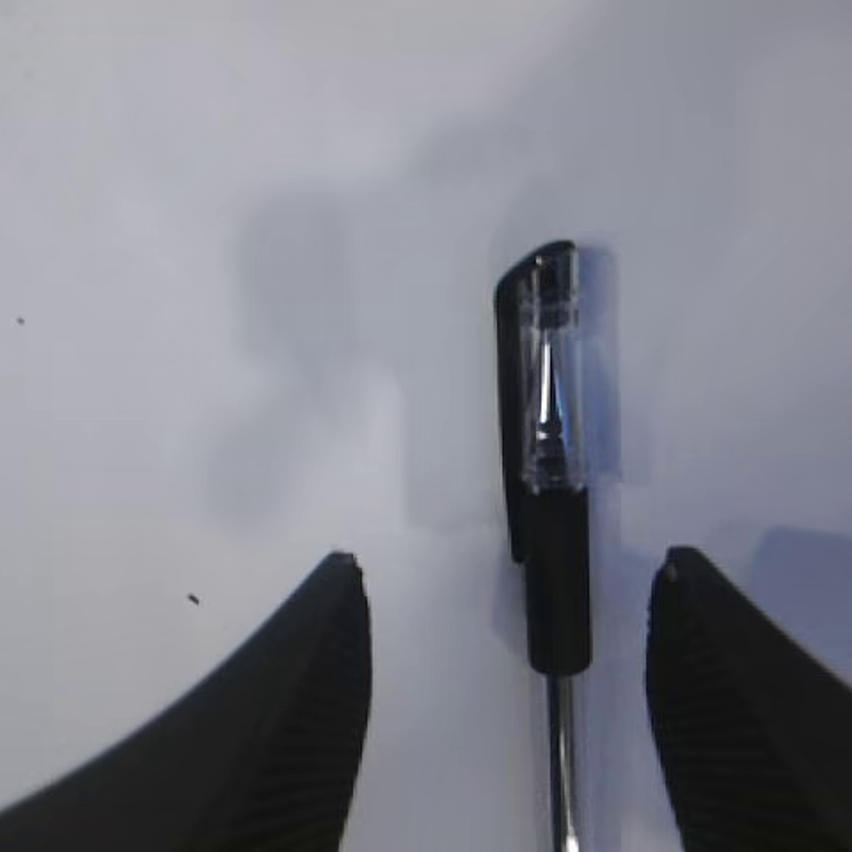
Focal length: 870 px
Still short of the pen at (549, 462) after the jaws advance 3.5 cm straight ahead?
no
